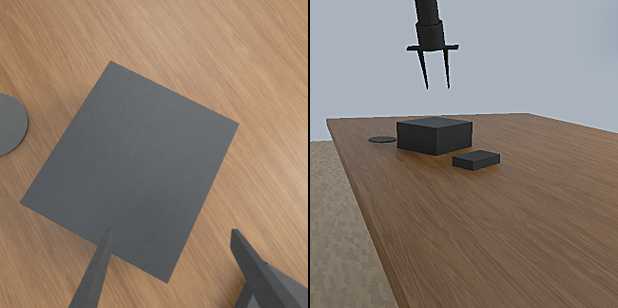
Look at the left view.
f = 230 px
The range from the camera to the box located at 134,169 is 22 centimetres.
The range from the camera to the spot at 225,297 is 27 centimetres.
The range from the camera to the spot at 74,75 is 32 centimetres.
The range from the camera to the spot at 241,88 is 33 centimetres.
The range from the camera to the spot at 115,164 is 22 centimetres.
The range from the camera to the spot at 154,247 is 20 centimetres.
